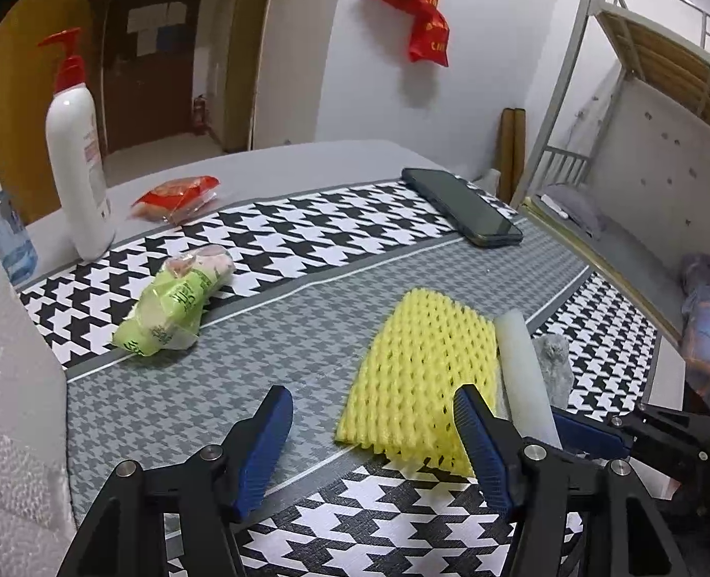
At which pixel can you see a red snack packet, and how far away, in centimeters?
(176, 198), 24.0 centimeters

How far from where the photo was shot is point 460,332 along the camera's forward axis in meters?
0.171

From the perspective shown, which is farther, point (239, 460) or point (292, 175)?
point (292, 175)

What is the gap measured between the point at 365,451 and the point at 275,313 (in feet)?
0.324

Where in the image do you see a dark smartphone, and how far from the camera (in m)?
[464,208], 0.320 m

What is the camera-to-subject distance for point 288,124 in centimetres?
137.9

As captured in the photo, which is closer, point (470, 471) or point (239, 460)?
point (239, 460)

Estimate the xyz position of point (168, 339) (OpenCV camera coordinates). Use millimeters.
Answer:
(-97, 25, 140)

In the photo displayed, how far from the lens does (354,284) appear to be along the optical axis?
0.719 feet

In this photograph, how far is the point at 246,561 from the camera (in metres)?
0.086

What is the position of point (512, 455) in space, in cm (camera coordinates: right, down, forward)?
(4.2, 4.4, 6.8)

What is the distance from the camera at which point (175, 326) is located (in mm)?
142

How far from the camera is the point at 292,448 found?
0.424 feet

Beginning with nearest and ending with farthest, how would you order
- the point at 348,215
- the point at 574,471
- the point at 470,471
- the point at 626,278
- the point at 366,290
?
the point at 574,471
the point at 470,471
the point at 366,290
the point at 348,215
the point at 626,278

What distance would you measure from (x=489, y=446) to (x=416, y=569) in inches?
3.00

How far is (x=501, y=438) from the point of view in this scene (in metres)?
0.076

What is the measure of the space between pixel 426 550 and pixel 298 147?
1.551 ft

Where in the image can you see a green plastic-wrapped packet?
(176, 305)

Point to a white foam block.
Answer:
(2,392)

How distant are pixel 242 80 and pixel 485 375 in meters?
2.724

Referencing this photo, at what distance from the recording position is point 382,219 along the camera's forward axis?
0.294 m
